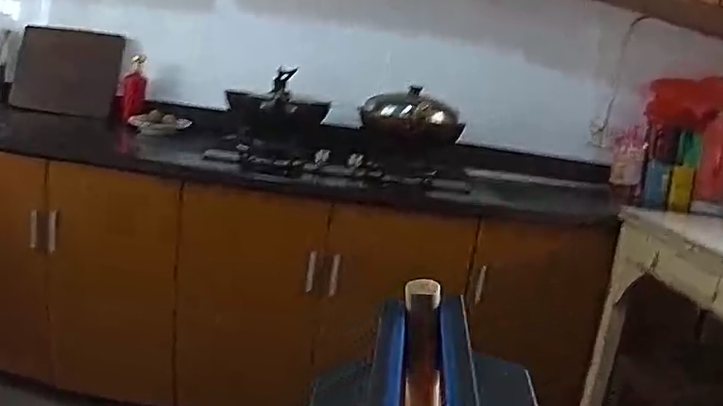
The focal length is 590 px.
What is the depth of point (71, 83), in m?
1.697
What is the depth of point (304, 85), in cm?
191.8
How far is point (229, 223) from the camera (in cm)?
137.4
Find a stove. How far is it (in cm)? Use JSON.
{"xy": [255, 157], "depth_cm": 153.1}
